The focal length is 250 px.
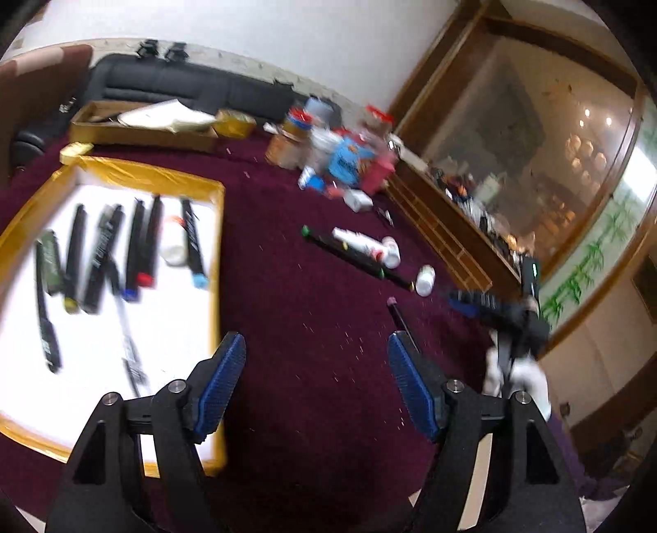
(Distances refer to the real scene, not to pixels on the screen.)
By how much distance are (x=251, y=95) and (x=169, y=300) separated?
1.527m

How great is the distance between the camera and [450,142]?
132.6cm

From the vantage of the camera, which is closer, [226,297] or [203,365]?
[203,365]

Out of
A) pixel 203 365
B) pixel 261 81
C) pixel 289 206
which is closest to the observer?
pixel 203 365

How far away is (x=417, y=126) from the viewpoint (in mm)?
1411

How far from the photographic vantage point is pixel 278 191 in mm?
456

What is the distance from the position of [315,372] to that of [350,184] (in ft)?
1.649

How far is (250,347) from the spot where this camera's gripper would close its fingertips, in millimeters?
107

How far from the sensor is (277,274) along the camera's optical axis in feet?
0.979

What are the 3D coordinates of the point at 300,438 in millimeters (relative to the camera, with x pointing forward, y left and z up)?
(172, 13, -136)

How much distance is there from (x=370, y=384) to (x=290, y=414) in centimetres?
9.9

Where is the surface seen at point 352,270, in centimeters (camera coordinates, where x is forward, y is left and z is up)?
(38.5, -5.5, 0.0)

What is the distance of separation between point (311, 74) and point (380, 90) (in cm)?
57.8

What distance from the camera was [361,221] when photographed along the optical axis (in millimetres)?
542

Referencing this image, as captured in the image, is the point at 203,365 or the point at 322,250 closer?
the point at 203,365

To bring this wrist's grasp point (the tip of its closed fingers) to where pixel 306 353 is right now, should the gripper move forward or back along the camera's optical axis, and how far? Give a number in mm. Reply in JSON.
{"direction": "forward", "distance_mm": 108}

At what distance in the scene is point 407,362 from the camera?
89mm

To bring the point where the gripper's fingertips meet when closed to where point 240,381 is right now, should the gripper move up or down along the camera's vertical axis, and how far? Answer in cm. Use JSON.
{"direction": "down", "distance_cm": 5.6}

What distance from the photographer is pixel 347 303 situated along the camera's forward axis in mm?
326

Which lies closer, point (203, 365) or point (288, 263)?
point (203, 365)

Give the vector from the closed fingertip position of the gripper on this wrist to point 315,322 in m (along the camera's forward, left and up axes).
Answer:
(0.144, 0.000, -0.023)

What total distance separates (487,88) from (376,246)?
1.636 metres

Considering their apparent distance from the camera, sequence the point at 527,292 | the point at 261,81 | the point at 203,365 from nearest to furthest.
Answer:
1. the point at 203,365
2. the point at 527,292
3. the point at 261,81

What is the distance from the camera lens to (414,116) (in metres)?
1.357

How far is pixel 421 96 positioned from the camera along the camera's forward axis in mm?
1312

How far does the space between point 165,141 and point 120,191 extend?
0.171 meters

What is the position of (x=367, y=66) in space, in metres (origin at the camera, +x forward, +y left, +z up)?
(1.407, -0.381, 1.514)
